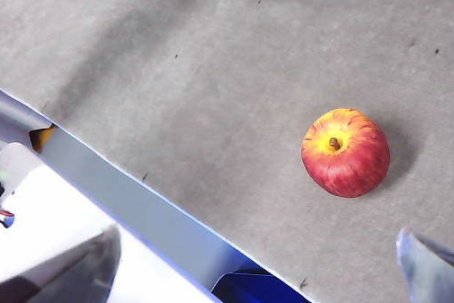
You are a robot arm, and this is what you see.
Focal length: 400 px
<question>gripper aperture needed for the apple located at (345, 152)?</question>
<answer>About 0.073 m</answer>
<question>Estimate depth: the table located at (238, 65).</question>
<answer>About 0.464 m</answer>
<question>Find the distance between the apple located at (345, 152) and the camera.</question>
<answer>About 0.314 m</answer>
